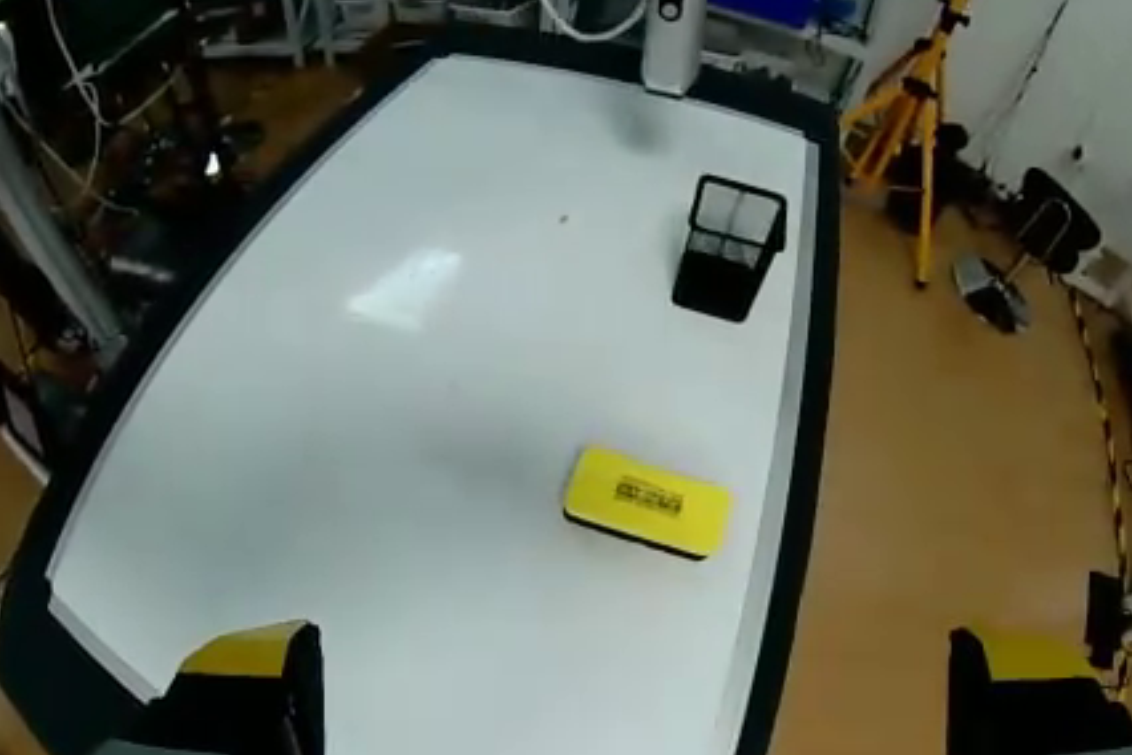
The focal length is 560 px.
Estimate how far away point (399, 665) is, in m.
0.315
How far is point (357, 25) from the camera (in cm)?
193.4
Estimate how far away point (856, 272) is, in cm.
174.9
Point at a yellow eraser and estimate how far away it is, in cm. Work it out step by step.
Location: (625, 498)
Endpoints: (570, 479), (724, 528)
Size in the image = √((724 − 570)² + (528 − 479)²) = 162 px
Actual size ≈ 11.1 cm
Distance from the camera = focal length × actual size ÷ size in the image = 560 × 11.1 ÷ 162 = 38.4 cm
